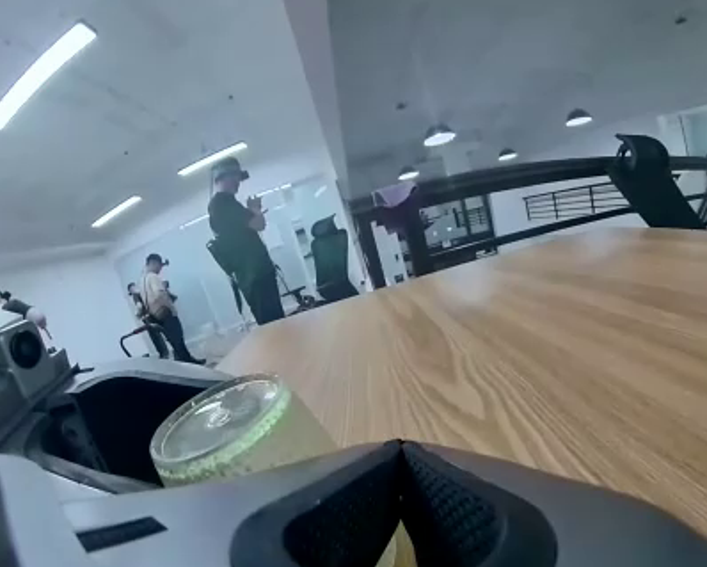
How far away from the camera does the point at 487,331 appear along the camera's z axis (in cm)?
28.6

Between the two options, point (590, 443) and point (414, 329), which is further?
point (414, 329)

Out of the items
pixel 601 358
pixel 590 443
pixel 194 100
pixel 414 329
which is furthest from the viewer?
pixel 194 100

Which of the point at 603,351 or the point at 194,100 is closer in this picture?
the point at 603,351

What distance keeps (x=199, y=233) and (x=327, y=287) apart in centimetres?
425.2

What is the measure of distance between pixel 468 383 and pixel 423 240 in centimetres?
69.1

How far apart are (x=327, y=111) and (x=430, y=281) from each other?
93.66 inches

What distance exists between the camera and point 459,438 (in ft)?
0.494

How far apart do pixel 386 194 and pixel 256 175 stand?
4824 mm

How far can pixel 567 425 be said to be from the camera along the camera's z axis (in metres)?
0.119

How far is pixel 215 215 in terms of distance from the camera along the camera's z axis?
1.703 metres

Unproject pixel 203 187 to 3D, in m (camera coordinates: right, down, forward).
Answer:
(-2.839, -1.812, 4.819)

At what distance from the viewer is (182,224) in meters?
5.037

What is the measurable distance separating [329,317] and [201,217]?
17.860ft

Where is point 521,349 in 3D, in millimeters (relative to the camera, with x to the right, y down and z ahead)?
(163, 63, 223)

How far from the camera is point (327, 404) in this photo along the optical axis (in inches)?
9.91

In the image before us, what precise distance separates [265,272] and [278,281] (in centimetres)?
14.0

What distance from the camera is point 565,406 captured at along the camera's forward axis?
134 mm

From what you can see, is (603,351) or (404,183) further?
(404,183)

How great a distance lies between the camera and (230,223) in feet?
5.629

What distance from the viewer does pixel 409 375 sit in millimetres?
252

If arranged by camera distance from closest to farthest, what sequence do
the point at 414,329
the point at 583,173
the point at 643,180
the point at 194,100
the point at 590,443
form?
1. the point at 590,443
2. the point at 414,329
3. the point at 643,180
4. the point at 583,173
5. the point at 194,100

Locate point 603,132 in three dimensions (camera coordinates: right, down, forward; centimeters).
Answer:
(460.0, -315.4, 351.4)
